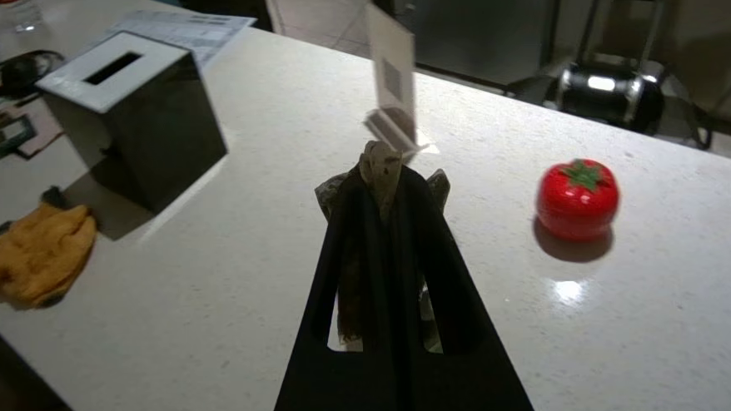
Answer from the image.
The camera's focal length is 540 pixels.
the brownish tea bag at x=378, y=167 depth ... 118 mm
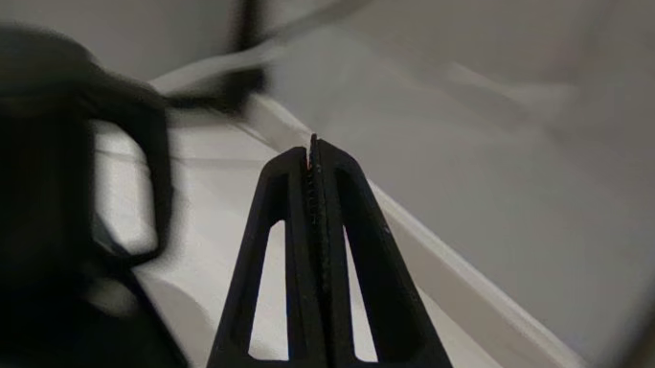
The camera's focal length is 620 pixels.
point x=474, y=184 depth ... 551 mm
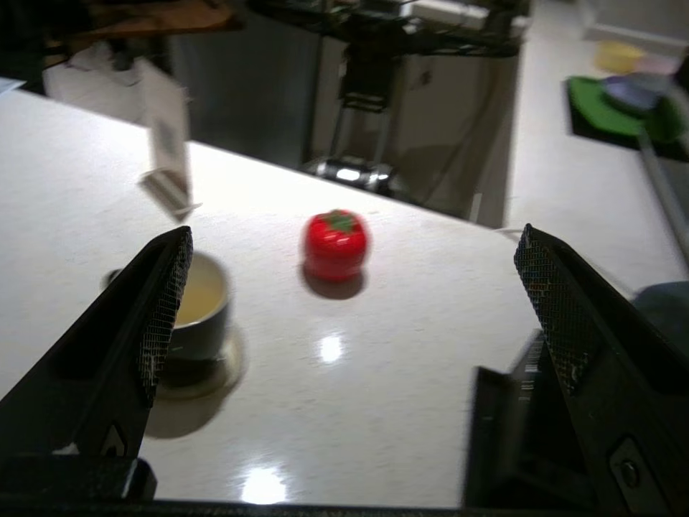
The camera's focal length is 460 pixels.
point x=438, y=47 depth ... 1259 mm
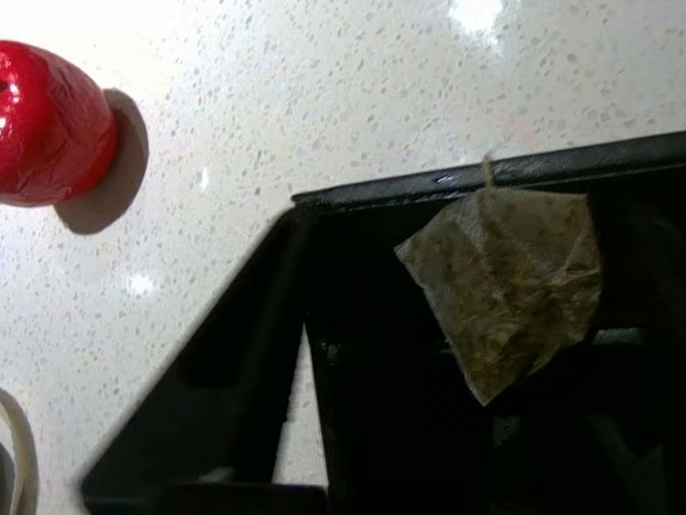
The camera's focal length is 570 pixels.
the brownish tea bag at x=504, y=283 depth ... 108 mm
